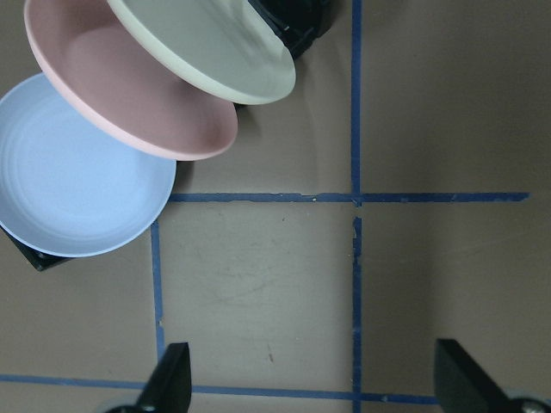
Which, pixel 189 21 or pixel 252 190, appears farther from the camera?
pixel 252 190

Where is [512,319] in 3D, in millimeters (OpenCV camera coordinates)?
(267, 127, 452)

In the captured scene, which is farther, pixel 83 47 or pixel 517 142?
pixel 517 142

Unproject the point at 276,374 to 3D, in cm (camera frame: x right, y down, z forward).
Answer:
(-0.1, 20.4, 48.9)

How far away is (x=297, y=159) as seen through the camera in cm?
45.8

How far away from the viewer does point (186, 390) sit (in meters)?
0.141

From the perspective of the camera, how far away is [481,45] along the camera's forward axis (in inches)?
16.69

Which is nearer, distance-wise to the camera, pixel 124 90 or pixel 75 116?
pixel 124 90

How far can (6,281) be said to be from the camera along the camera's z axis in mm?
514

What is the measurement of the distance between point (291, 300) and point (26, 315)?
346 millimetres

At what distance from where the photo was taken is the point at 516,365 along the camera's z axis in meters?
0.458

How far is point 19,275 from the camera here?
0.512 metres

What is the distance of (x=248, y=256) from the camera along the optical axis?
0.476 metres

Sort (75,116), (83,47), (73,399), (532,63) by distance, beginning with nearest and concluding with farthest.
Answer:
(83,47), (532,63), (75,116), (73,399)

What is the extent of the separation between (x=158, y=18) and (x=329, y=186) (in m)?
0.242

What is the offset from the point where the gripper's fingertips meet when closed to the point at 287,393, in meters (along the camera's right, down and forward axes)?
(-0.001, 0.171, 0.330)

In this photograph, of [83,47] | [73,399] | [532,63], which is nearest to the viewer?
[83,47]

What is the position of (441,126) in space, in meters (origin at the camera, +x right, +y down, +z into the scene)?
(0.179, -0.089, 0.437)

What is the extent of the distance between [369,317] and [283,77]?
0.287 metres

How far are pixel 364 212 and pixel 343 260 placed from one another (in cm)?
6.0

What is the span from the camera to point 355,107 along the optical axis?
1.458ft

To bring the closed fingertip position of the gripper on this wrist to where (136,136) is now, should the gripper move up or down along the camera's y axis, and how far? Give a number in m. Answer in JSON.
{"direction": "up", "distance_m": 0.113}

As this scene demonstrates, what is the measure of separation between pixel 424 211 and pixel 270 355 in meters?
0.250

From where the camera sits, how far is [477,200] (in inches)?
17.41

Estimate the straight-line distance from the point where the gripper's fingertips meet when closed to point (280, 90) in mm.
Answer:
267

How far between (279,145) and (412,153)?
14.9cm

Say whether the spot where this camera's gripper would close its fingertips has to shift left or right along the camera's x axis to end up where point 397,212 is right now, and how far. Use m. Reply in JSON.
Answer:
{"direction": "right", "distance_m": 0.123}
